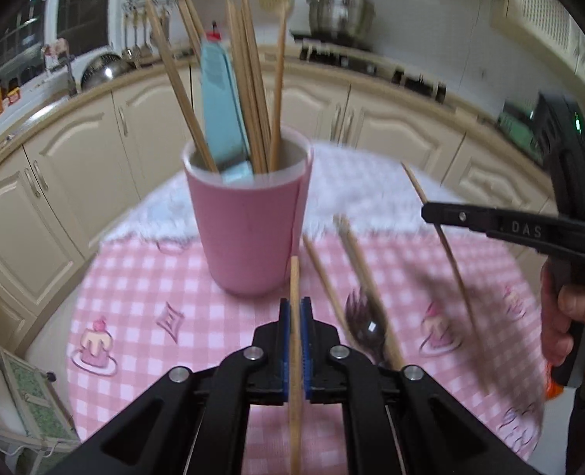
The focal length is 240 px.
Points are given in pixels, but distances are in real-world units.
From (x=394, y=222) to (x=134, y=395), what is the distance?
12.22 inches

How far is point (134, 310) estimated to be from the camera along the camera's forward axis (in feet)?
0.538

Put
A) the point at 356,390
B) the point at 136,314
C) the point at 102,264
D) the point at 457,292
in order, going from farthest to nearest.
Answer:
the point at 457,292, the point at 102,264, the point at 136,314, the point at 356,390

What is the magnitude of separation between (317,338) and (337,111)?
2.729 ft

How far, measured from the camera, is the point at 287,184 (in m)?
0.121

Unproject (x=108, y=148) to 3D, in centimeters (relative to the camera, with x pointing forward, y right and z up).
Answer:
(74.3, -78.1, 39.0)

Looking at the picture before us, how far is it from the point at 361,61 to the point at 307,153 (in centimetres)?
84.3

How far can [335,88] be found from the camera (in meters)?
0.697

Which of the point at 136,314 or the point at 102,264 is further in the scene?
the point at 102,264

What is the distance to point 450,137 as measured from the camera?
593 millimetres

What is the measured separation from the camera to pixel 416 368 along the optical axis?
0.064 metres

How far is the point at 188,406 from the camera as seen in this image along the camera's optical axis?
2.17 inches

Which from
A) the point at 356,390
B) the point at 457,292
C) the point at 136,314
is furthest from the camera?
the point at 457,292

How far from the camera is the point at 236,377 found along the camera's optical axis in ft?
0.215

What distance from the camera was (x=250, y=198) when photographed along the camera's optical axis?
0.119 meters

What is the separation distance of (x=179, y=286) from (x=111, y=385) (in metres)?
0.108

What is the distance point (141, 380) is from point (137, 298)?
73 millimetres

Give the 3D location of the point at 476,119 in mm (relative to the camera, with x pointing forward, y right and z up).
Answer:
(637, 707, 465)

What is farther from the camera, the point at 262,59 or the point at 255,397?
the point at 262,59

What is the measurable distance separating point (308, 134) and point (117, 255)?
0.828 metres

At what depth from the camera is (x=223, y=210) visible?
126mm

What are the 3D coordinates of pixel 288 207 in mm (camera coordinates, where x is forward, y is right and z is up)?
(134, -2, 17)
